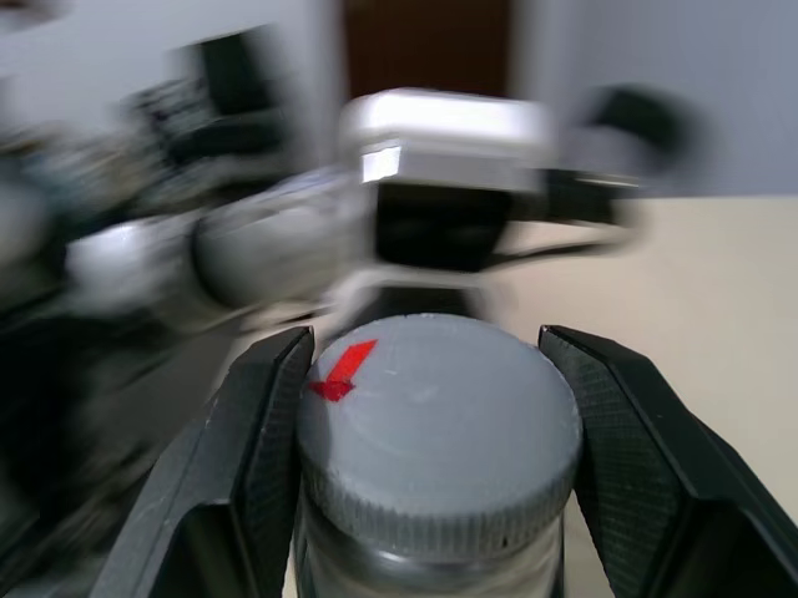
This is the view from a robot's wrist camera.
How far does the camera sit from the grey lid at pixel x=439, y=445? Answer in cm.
~7.2 centimeters.

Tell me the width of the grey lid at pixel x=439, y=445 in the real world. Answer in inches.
~1.7 inches.

